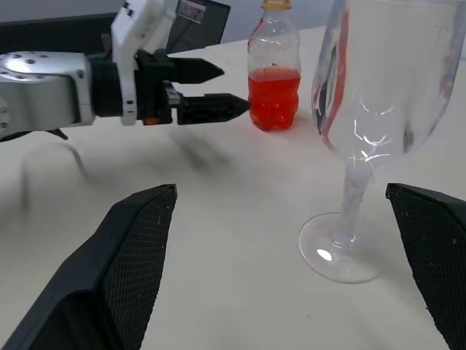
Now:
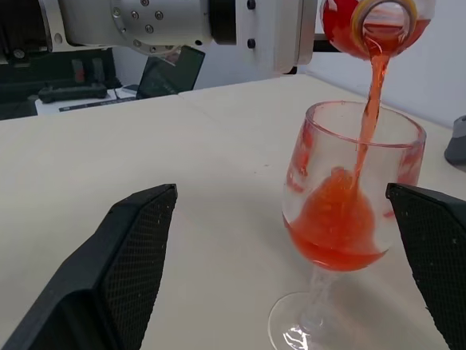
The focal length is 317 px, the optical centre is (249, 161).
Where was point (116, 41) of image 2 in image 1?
moved
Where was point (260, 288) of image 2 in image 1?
[291, 212]
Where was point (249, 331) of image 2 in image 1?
[281, 246]
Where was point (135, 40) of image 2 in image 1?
moved
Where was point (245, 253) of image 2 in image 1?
[276, 183]
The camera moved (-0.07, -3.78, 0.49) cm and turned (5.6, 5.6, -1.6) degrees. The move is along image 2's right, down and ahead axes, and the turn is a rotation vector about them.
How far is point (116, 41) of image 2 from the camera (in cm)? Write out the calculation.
Same point in image 1: it moved, so can't triangulate
Depth ≈ 23.6 cm
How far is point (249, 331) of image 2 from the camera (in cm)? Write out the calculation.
Same point in image 1: (281, 246)
Lens distortion: small
Corrected for the turn = (281, 246) rotated by (-5.6, -5.6, 1.6) degrees = (248, 280)
Disparity in y = 280 - 331 = -51 px
Pixels from centre = 280 - 161 = 119 px
Depth = (focal length × move down - pixels from centre × move ahead) / disparity = (317 × (-3.78) - 119 × 0.49) / (-51) = (-1198.26 - 58.31) / (-51) = -1256.57 / (-51) = 24.6 cm
